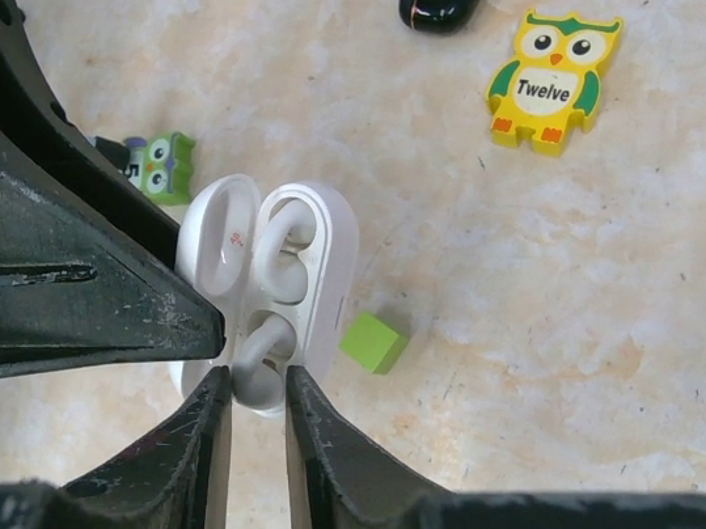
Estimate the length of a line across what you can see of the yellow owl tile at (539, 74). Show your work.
Real span ≈ 5.1 cm
Opposite edges: (504, 64), (601, 94)
Apparent span = √((601 - 504)² + (94 - 64)²) = 102 px
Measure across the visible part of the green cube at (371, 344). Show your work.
Real span ≈ 2.6 cm
Opposite edges: (359, 363), (386, 323)
Apparent span = √((386 - 359)² + (363 - 323)²) = 48 px
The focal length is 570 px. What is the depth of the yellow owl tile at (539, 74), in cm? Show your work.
Depth = focal length × real span / apparent span = 570 × 5.1 / 102 = 28.5 cm
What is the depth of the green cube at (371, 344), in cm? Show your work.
Depth = focal length × real span / apparent span = 570 × 2.6 / 48 = 30.9 cm
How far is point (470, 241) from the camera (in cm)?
31.1
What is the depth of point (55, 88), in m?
0.493
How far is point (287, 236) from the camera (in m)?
0.147
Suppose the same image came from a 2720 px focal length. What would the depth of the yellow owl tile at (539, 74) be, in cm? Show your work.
Depth = focal length × real span / apparent span = 2720 × 5.1 / 102 = 136.0 cm
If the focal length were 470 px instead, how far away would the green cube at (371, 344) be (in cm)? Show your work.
Depth = focal length × real span / apparent span = 470 × 2.6 / 48 = 25.5 cm
